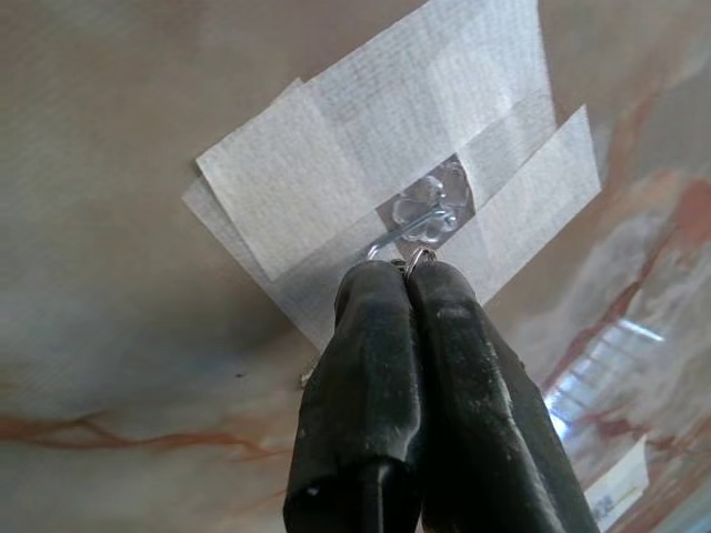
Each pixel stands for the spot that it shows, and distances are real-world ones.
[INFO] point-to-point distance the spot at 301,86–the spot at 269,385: 78 mm
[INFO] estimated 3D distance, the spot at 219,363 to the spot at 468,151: 86 mm
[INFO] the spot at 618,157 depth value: 150 mm
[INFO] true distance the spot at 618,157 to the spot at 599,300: 60 mm
